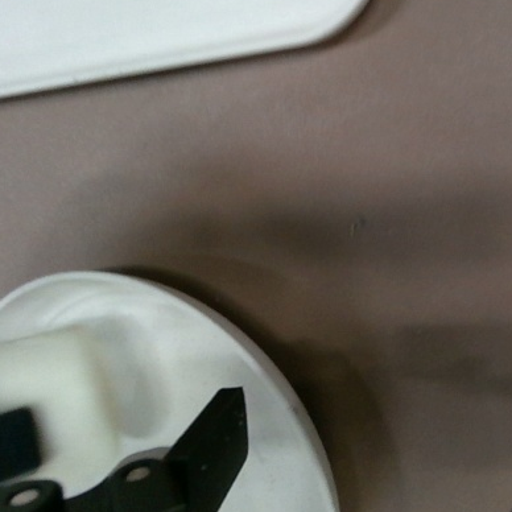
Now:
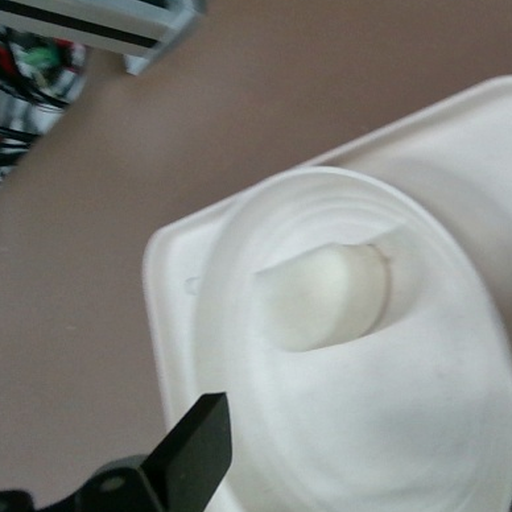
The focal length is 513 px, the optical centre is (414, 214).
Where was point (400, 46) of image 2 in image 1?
out of view
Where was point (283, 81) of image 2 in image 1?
out of view
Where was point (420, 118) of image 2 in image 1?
out of view
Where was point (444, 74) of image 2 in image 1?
out of view
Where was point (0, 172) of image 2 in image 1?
out of view
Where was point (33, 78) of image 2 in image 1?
out of view
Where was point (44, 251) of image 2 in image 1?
out of view
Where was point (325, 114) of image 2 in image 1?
out of view
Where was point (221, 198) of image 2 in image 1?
out of view
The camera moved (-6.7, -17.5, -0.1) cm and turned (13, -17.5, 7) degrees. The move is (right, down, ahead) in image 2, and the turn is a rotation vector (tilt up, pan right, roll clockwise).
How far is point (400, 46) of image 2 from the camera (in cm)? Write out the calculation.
Match in image 1: out of view, so can't triangulate
Depth by eye: about 24.7 cm
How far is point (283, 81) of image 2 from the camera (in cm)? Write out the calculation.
Match in image 1: out of view, so can't triangulate
Depth by eye: about 29.0 cm
